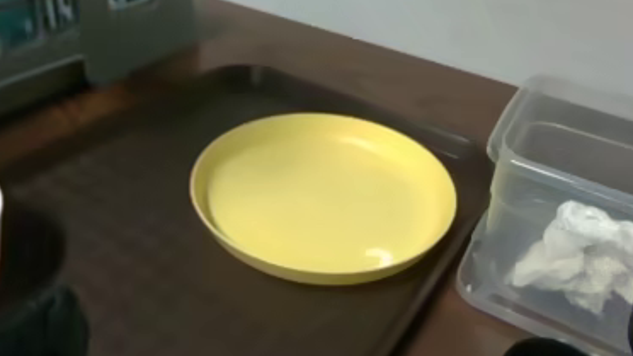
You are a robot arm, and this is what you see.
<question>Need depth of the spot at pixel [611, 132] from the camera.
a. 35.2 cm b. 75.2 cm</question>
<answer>a. 35.2 cm</answer>
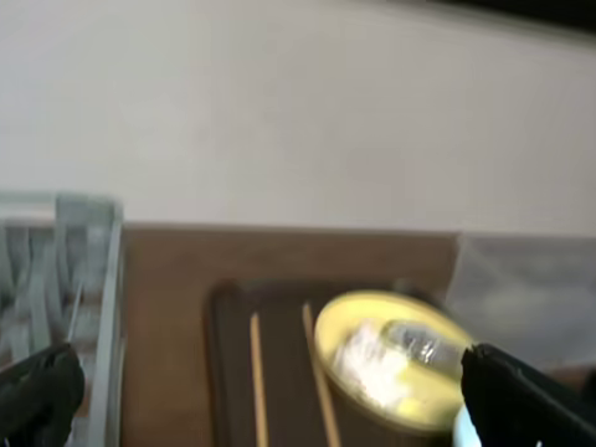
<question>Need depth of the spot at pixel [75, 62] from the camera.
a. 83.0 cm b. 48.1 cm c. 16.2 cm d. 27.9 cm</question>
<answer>b. 48.1 cm</answer>
